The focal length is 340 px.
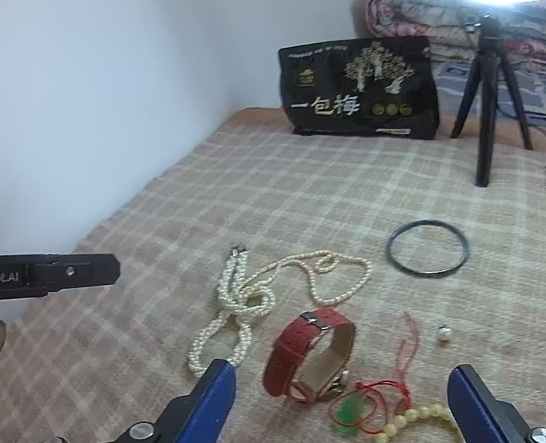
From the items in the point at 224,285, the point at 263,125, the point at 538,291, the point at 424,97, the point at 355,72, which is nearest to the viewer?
the point at 538,291

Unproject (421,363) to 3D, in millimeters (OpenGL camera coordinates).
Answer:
(92, -88, -185)

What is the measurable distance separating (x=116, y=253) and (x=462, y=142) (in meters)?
0.48

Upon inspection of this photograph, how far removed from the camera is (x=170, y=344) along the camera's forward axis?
26.2 cm

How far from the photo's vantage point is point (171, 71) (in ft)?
1.81

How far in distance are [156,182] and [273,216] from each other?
27.0 centimetres

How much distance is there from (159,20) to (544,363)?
0.68m

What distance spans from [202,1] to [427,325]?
2.163ft

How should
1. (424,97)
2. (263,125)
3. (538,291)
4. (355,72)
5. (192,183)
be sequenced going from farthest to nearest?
(263,125) > (192,183) > (355,72) > (424,97) > (538,291)

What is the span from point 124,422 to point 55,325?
0.19 meters

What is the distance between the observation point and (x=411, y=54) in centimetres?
39.0

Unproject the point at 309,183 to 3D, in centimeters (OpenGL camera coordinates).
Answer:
(4.2, 4.6, -40.4)

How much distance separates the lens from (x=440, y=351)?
0.19 m

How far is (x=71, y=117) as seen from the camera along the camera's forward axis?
42.8cm

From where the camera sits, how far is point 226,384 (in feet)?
0.33

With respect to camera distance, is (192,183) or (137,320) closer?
(137,320)

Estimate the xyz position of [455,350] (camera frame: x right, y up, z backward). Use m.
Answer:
(0.116, -0.081, -0.183)

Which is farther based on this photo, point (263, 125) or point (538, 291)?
point (263, 125)

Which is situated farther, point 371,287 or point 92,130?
point 92,130

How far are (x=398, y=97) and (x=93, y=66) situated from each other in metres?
0.45

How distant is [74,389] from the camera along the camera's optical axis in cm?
25.3

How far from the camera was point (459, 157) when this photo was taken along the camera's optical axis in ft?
1.24

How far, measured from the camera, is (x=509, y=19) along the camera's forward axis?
27.97 inches
